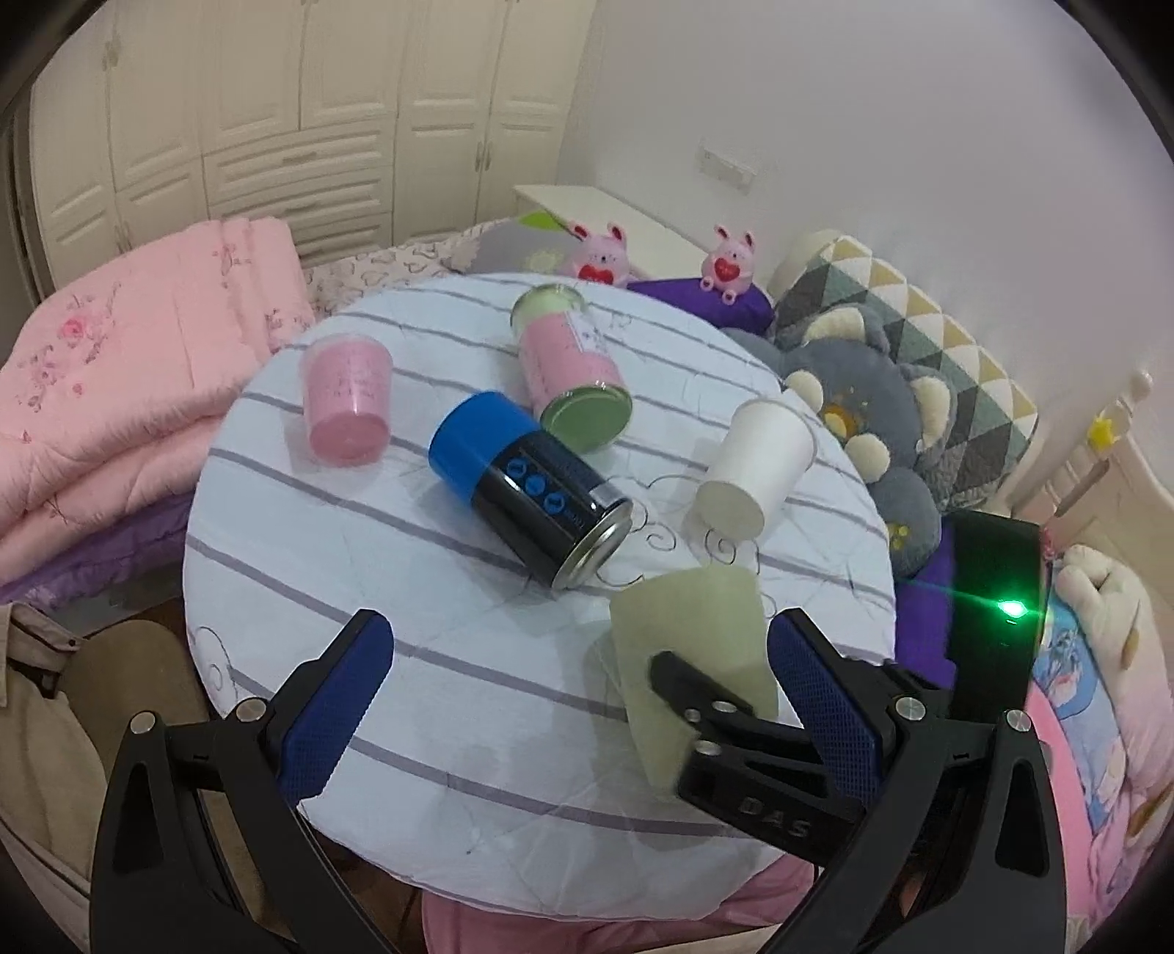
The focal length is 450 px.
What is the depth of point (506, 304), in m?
0.42
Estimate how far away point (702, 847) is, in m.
0.17
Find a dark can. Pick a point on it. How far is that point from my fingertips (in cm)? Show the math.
Where the fingertips would meet: pixel (575, 600), depth ≈ 13.1 cm
Dark can: pixel (552, 508), depth ≈ 22.0 cm
Forward = object depth − fingertip depth = 22.0 − 13.1 = 8.9 cm
Right of the fingertips ≈ -1.2 cm
Down from the fingertips ≈ -2.2 cm
Straight-line distance = √(forward² + right² + down²) = √(8.9² + (-1.2)² + (-2.2)²) = 9.2 cm
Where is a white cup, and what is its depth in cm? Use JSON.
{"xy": [768, 448], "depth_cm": 28.2}
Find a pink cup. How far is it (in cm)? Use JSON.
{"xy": [344, 369], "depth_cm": 25.2}
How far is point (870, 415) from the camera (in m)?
0.71
